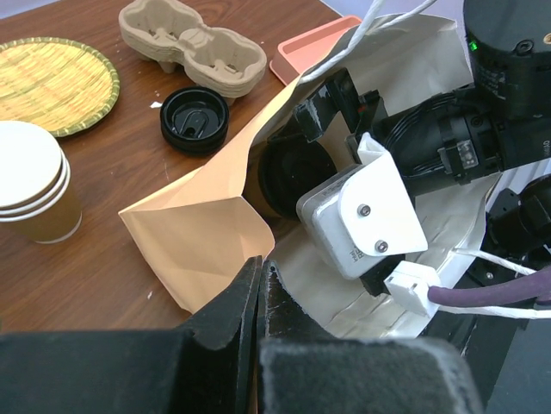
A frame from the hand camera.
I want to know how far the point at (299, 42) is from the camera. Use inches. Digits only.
22.9
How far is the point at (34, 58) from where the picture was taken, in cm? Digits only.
46.4
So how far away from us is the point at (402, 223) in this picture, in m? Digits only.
0.149
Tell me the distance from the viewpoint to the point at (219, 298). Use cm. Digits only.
9.6
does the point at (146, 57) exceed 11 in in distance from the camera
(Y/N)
Y
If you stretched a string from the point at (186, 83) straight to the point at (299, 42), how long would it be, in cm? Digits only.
21.0
